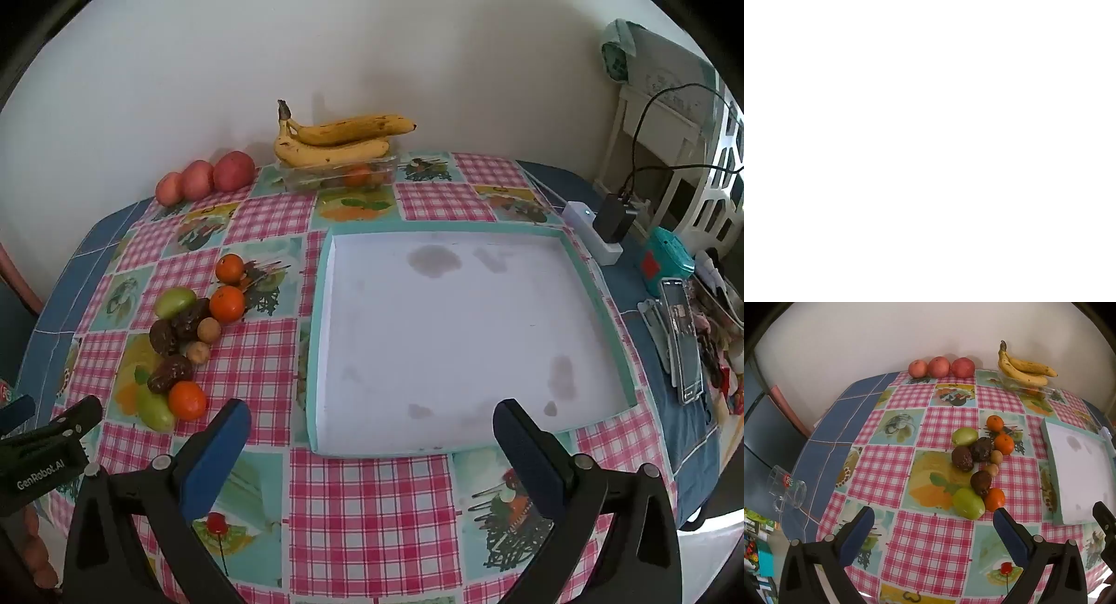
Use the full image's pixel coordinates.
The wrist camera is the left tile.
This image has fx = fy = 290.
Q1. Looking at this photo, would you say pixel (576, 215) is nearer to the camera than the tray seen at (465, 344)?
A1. no

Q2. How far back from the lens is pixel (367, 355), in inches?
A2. The estimated depth of pixel (367, 355) from the camera is 9.6 in.

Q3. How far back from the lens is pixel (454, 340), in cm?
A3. The z-distance from the camera to pixel (454, 340) is 24.8 cm.

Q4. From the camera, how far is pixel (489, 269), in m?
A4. The depth of pixel (489, 269) is 0.292 m.

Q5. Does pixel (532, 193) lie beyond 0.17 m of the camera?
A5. yes

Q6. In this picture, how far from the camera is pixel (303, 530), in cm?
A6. Pixel (303, 530) sits 16.4 cm from the camera.

